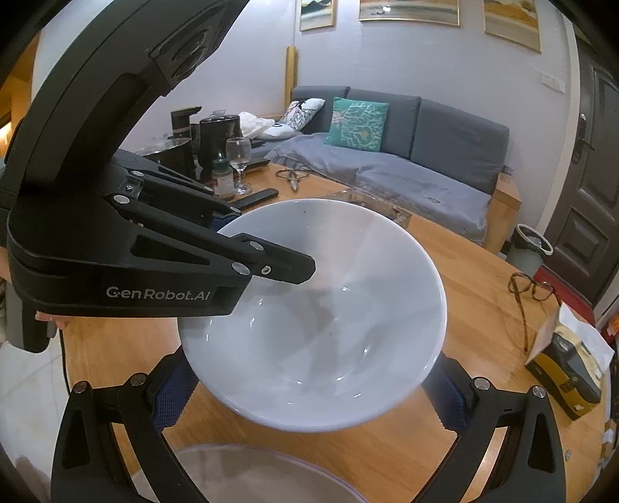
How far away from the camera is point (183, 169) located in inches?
19.66

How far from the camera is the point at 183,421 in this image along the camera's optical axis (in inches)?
6.41

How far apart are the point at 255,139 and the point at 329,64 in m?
0.982

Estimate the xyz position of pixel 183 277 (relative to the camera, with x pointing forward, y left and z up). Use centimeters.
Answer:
(6.1, 3.6, -0.4)

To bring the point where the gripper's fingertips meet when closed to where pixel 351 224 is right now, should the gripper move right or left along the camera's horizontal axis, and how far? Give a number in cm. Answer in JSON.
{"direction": "right", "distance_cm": 2.4}

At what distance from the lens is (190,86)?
48.74 inches

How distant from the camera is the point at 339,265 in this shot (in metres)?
0.149

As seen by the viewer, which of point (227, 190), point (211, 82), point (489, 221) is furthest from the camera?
point (211, 82)

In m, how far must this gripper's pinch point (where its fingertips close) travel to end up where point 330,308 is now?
0.021

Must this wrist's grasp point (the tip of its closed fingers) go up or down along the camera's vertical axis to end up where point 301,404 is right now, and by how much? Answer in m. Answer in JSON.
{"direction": "down", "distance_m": 0.019}

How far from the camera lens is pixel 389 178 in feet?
3.408

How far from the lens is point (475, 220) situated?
762mm

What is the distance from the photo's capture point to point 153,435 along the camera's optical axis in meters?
0.042

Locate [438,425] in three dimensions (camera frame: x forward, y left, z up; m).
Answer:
(0.168, -0.128, -0.160)

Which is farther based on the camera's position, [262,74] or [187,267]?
[262,74]

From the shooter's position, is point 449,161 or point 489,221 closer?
point 489,221

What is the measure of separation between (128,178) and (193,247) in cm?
6.0

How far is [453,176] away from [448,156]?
12.7 cm

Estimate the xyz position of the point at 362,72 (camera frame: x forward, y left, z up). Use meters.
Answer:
(1.366, -0.414, 1.467)

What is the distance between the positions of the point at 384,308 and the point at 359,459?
146mm

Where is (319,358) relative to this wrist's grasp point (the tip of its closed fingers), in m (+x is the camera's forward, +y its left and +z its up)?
(-0.006, -0.005, -0.015)

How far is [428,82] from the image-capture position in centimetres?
109.9

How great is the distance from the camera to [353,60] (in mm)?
1351

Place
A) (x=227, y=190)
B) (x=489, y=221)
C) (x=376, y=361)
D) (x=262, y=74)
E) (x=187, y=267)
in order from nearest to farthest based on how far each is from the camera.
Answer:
(x=187, y=267)
(x=376, y=361)
(x=227, y=190)
(x=489, y=221)
(x=262, y=74)

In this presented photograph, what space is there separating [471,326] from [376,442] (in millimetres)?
206

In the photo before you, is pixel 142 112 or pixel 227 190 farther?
pixel 227 190

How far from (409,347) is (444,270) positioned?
12.62 inches
